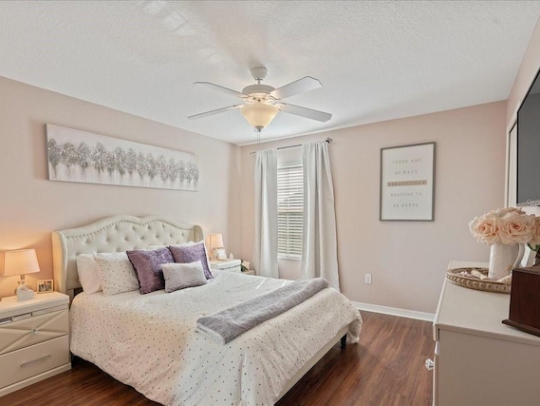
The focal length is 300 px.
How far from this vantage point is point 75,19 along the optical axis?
6.14ft

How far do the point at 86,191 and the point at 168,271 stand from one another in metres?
1.28

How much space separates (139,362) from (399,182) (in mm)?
3439

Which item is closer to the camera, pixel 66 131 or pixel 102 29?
pixel 102 29

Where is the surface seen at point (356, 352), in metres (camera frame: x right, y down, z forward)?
(0.85, 1.47, 2.97)

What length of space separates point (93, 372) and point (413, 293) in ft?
11.7

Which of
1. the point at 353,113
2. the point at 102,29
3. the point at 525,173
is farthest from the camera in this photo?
the point at 353,113

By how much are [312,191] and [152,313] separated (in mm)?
2867

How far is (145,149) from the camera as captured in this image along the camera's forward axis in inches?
150

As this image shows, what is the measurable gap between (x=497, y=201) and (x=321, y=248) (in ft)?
7.16

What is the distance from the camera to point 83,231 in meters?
3.08

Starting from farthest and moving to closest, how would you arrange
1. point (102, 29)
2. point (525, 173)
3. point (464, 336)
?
point (102, 29)
point (525, 173)
point (464, 336)

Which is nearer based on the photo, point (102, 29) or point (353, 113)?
point (102, 29)

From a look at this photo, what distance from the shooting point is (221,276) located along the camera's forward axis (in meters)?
3.53

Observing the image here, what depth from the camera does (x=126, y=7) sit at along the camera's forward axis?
1763 mm

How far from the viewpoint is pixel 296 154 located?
4.82 m

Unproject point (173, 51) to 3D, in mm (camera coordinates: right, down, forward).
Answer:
(-717, -1117, 2242)

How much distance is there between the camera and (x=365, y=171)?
4182 millimetres

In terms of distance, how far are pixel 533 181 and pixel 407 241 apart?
8.39 feet

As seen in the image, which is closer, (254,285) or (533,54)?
(533,54)

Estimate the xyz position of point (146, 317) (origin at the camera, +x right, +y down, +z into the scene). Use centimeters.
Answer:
(-94, 86, 230)

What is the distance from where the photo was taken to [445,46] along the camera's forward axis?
2.19m

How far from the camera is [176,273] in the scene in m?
3.02
